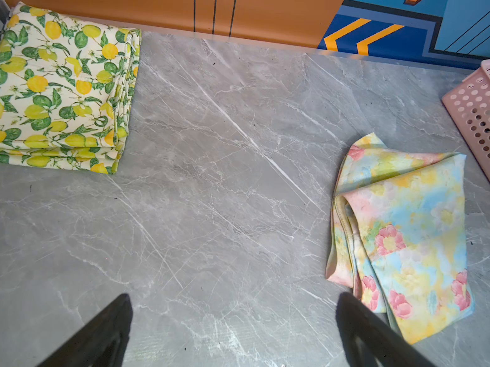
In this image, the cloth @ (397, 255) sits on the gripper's right.
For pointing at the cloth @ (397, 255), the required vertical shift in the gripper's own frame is down.
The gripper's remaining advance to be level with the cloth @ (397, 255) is 7.1 inches.
